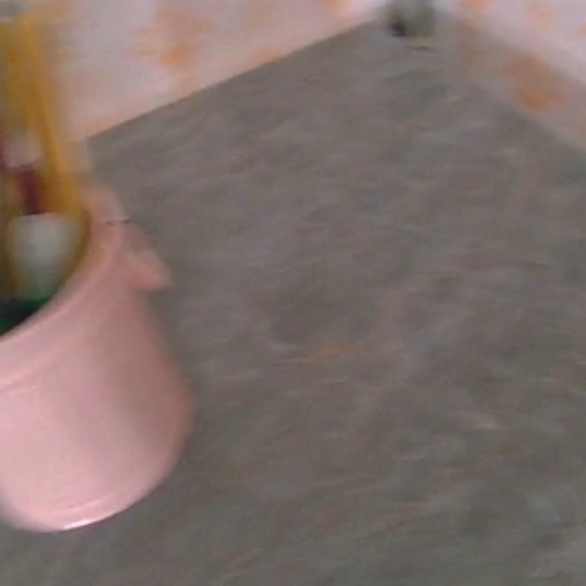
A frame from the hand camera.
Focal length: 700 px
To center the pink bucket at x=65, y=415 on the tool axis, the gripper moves 3.4in left and 3.8in down.
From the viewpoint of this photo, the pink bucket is 9.6in away.
